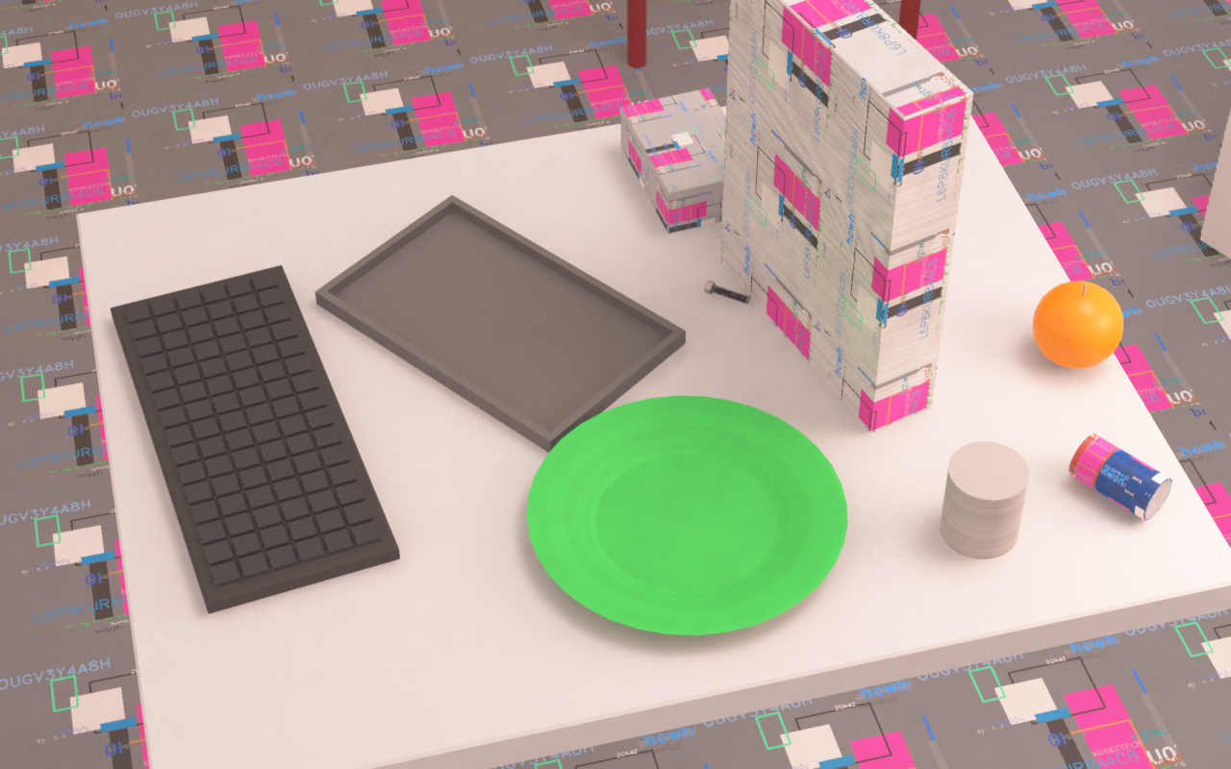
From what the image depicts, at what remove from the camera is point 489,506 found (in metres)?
1.51

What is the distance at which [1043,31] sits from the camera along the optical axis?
10.647 feet

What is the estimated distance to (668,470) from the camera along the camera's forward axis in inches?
60.30

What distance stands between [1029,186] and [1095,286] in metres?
1.44

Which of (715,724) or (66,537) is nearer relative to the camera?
(715,724)

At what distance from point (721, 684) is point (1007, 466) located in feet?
0.78

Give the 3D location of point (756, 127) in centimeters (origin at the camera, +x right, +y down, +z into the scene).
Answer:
(9.8, -17.9, 154.9)

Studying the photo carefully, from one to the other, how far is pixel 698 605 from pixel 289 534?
0.28 metres

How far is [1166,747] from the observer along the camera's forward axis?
234.9 cm

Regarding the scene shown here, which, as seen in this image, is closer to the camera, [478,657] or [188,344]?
[478,657]

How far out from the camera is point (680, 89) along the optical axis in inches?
124.13

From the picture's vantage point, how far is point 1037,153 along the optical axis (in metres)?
3.05

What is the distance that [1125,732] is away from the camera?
2.36 meters

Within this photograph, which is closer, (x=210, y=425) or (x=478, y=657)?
(x=478, y=657)

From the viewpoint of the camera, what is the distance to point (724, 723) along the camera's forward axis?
237.5 cm

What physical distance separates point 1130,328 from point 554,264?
52.10 inches

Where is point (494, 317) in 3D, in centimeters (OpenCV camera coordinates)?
(-8.9, -4.9, 164.3)
